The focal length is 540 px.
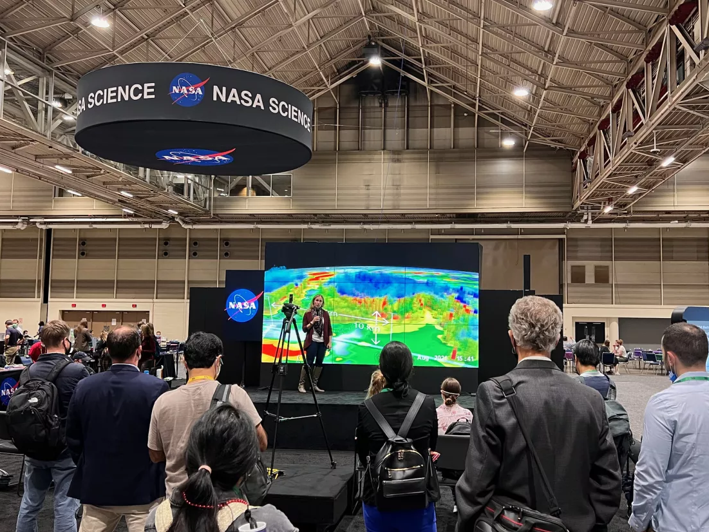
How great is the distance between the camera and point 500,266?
19.1m

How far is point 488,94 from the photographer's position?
1643 centimetres

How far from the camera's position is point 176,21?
11.9 metres

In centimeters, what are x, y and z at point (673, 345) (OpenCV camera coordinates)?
(136, 34, 225)

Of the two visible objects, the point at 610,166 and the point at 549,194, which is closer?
the point at 610,166

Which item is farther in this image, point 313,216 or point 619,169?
point 313,216

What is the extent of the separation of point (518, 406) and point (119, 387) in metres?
1.99

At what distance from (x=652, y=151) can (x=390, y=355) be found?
11.1 meters

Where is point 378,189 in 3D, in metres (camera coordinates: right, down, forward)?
(0.85, -2.64, 18.40)

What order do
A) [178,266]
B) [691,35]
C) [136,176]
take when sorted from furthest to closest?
[178,266], [136,176], [691,35]

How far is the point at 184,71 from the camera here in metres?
4.54

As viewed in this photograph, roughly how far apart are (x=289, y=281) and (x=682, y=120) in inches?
311

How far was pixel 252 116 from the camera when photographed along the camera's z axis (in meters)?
4.67

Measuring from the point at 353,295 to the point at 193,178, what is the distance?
37.3 ft

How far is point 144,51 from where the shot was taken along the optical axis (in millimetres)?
12692

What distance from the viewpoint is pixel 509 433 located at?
1.66 meters

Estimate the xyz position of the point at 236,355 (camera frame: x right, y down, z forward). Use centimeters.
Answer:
(-205, 156, 944)

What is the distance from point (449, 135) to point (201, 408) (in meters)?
17.4

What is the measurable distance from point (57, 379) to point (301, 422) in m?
4.19

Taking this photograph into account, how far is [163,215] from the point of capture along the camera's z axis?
64.5ft

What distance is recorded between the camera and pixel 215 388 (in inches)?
100

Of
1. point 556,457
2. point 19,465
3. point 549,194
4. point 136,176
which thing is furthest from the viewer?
point 549,194

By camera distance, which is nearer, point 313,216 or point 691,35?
point 691,35
